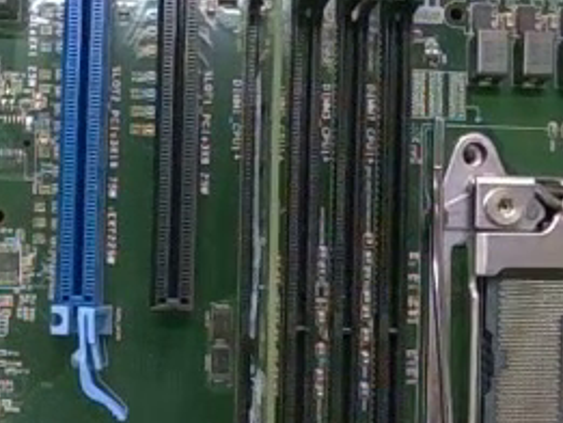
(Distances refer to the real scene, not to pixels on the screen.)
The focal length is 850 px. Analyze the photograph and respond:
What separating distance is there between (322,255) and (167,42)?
6.0 cm

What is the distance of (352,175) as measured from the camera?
0.644 ft

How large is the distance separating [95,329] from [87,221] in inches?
0.94

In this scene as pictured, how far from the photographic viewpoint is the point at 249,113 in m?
0.20

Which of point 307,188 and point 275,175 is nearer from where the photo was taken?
point 275,175

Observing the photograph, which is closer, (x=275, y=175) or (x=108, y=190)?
(x=275, y=175)

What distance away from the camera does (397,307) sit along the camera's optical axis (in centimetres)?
19.3

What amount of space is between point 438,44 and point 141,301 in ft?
0.30

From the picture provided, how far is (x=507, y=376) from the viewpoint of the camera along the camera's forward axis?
0.19m

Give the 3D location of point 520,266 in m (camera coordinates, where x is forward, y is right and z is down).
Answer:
(0.191, 0.053, 0.013)

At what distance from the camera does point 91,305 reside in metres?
0.18

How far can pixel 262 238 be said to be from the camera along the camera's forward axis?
19.3 centimetres

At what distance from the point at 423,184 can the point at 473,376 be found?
45 mm

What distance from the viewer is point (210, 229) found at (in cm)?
19.3

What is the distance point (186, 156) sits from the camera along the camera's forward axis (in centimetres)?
19.3

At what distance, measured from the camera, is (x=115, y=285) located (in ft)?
0.62

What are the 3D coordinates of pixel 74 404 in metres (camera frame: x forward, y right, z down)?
(0.186, -0.047, 0.043)

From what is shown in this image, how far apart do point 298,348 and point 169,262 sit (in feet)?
0.12

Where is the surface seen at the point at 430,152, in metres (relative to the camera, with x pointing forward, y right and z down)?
(0.200, 0.034, -0.013)
